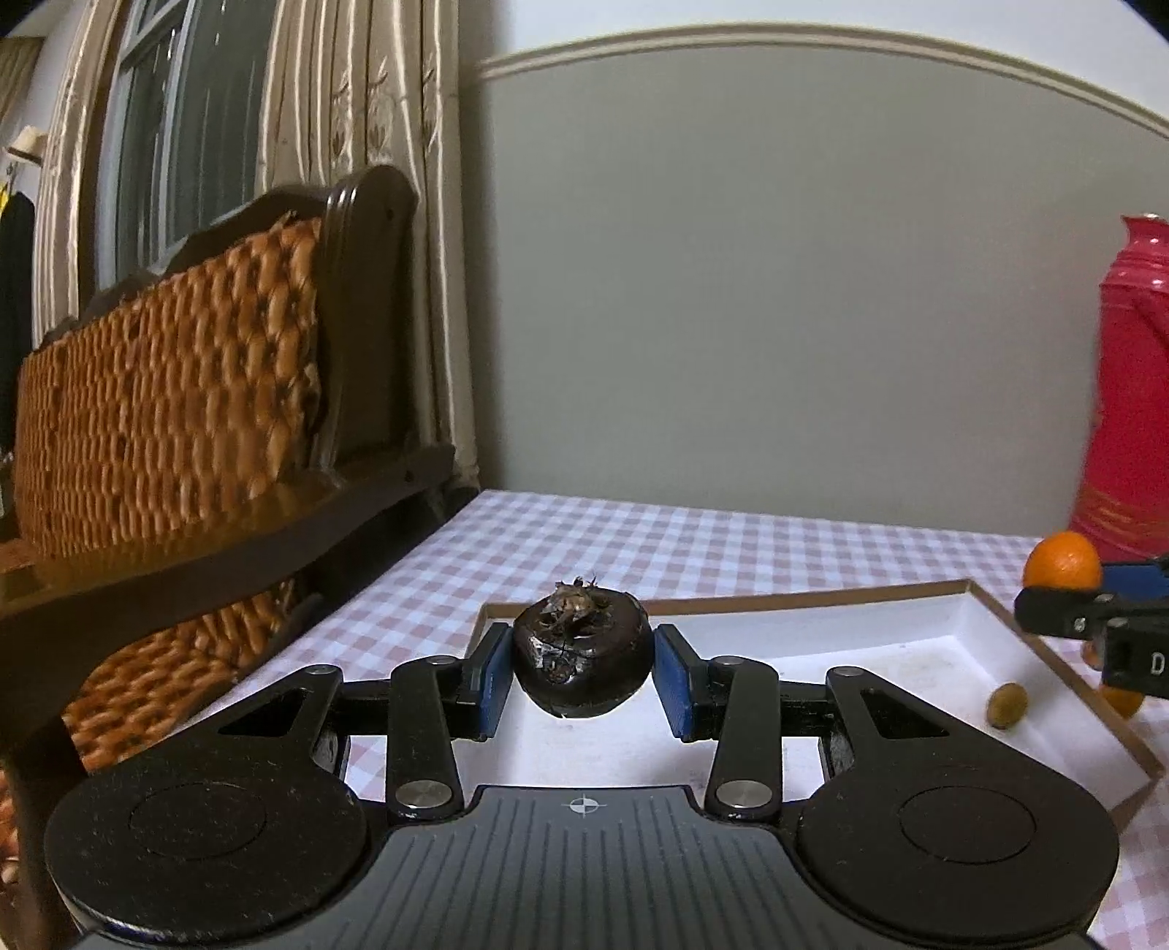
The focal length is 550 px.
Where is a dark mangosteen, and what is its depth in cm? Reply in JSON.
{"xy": [583, 661], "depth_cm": 13.2}
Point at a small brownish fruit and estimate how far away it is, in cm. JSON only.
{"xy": [1007, 705], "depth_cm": 22.2}
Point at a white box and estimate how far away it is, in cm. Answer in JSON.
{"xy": [863, 606], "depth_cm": 31.1}
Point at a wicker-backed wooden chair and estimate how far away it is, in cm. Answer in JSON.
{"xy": [183, 409], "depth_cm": 56.9}
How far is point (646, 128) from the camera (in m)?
0.504
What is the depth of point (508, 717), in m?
0.281
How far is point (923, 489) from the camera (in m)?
0.529
